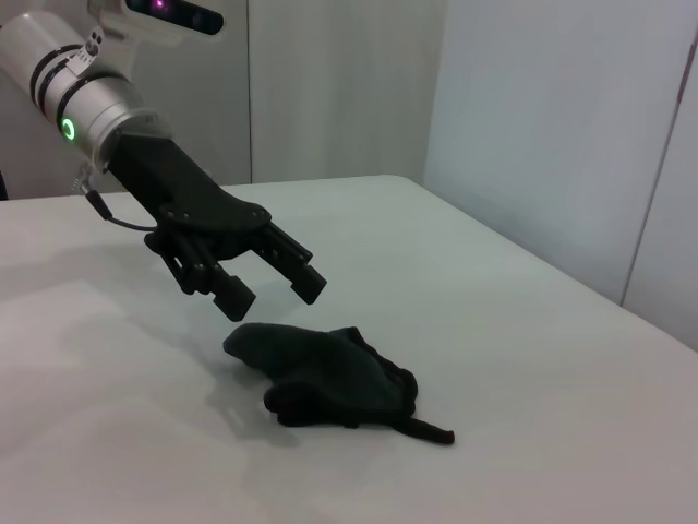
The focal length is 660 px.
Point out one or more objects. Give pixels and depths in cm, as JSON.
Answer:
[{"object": "rag", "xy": [326, 376], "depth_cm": 44.2}]

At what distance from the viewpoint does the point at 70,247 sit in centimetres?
63.2

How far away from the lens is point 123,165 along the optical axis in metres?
0.426

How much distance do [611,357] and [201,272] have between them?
12.97 inches

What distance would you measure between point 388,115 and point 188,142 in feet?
2.874

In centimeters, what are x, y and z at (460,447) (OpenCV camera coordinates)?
(6.5, 11.4, 41.1)

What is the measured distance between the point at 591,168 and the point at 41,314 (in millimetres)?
520

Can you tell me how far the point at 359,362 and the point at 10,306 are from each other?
0.288 meters

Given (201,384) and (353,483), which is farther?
(201,384)

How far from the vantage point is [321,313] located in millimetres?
551

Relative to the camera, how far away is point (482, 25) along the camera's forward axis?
0.787 metres

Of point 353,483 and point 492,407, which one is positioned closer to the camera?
point 353,483

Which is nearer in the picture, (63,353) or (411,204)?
(63,353)

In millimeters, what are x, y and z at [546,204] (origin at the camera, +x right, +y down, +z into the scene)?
(209, -65, 728)

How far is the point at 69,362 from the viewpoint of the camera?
0.463 meters

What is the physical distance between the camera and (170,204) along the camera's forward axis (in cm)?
40.2

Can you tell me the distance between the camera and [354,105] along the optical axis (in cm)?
142.7

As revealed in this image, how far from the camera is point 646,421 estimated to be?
0.450m
